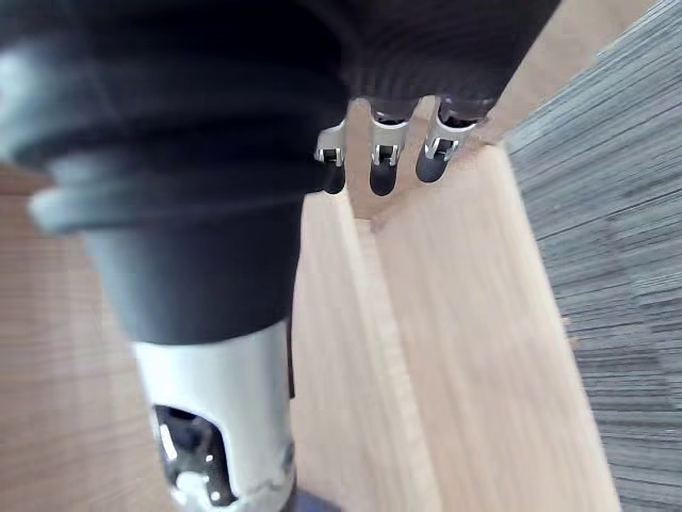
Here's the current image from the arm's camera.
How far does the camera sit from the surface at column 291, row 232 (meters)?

0.07 meters.

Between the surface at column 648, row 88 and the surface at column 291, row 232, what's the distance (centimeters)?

68 centimeters.

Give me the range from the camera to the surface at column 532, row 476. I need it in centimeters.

57 centimeters.

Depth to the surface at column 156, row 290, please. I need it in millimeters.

60 millimeters.

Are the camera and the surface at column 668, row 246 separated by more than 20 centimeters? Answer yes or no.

Yes.

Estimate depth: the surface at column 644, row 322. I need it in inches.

19 inches.

